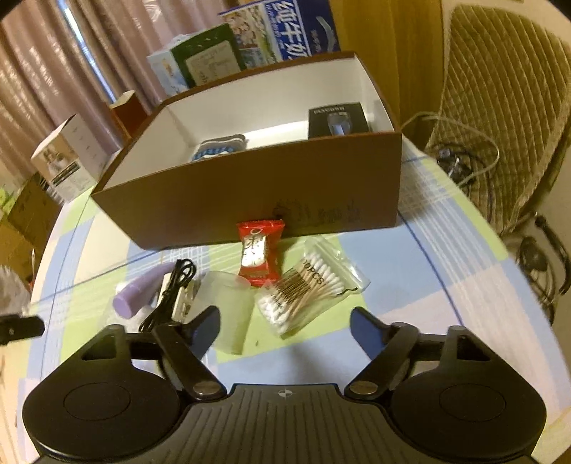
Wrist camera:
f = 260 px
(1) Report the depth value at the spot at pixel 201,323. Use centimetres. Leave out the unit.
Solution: 10.7
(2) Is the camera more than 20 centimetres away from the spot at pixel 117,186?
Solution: yes
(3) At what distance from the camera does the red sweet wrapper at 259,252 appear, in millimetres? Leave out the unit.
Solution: 255
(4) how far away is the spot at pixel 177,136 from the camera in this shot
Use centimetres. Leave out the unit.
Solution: 43.4
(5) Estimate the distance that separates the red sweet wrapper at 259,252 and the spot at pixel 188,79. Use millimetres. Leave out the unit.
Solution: 370
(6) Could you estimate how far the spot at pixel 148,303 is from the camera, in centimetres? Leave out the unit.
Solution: 25.2
